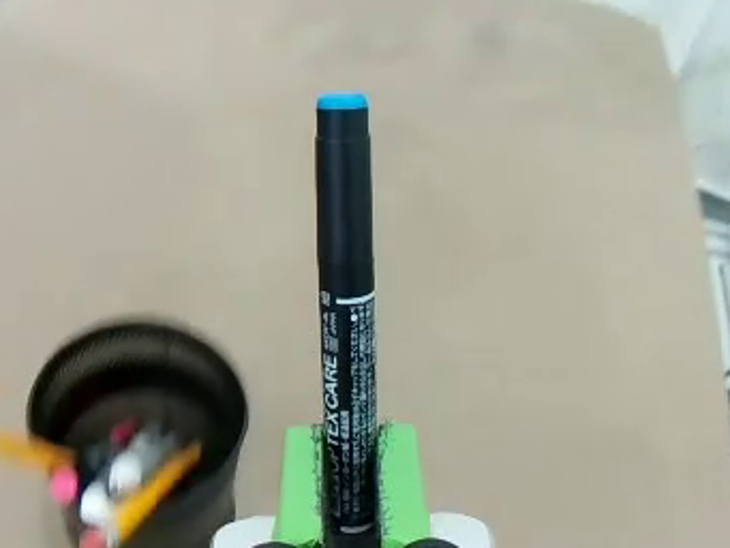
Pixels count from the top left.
pixel [696, 285] distance to camera (inches) = 20.2
sensor-to-pixel [596, 266] distance (inches) = 19.8
depth at pixel [195, 375] (inches) = 11.8
nearer item, pixel [484, 457] vs pixel [296, 13] = pixel [484, 457]
pixel [690, 416] depth (from camera) (inches) = 17.3
sensor-to-pixel [48, 546] distance (inches) = 12.7
